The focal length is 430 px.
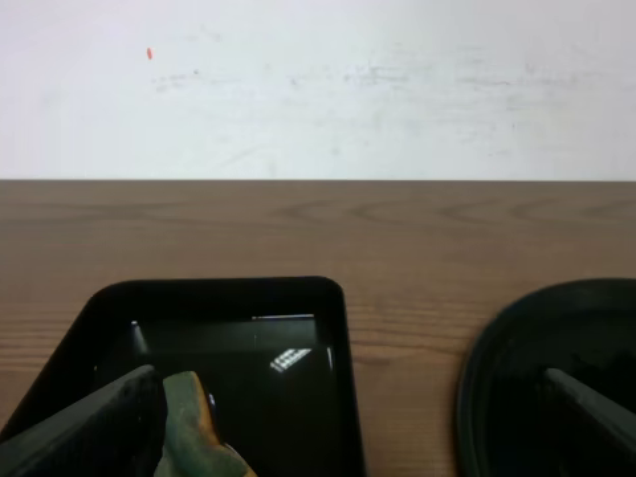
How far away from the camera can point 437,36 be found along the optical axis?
20.44 inches

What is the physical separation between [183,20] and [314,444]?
48.2 centimetres

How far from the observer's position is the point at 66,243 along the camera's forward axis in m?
0.476

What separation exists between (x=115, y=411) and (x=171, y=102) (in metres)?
0.545

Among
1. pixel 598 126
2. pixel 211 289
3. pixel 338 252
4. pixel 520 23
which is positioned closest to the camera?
pixel 211 289

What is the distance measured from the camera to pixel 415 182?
2.016 feet

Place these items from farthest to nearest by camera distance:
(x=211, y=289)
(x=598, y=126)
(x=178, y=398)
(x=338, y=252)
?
(x=598, y=126) → (x=338, y=252) → (x=211, y=289) → (x=178, y=398)

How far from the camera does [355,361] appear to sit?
1.052 ft

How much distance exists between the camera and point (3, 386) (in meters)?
0.309

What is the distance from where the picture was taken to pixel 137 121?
575 mm

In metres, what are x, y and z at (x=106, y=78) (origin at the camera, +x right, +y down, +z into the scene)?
(-0.260, -0.197, 0.548)

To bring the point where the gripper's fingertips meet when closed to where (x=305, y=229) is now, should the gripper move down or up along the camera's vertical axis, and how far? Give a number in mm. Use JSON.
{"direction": "up", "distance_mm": 44}

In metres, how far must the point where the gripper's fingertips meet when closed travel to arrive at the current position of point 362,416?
0.203

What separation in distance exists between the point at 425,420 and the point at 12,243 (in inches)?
17.97

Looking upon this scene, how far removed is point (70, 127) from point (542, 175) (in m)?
0.657

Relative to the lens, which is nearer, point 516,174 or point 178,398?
point 178,398

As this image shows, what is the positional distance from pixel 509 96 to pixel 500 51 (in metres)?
0.061

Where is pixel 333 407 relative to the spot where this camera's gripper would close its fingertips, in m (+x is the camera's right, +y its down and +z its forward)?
(0.004, 0.077, 0.188)

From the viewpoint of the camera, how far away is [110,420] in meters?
0.078

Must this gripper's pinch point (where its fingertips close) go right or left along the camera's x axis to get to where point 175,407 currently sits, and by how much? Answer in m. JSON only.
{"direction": "left", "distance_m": 0.088}

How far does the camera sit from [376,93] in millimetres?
552

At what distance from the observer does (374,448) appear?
260 millimetres

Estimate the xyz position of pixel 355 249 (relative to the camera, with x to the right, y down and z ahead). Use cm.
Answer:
(4.1, 1.2, 45.8)

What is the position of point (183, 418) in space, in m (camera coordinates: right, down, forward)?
(-0.075, 0.101, 0.248)

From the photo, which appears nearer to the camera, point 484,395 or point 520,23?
point 484,395

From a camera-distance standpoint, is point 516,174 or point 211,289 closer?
point 211,289

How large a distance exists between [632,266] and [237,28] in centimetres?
51.5
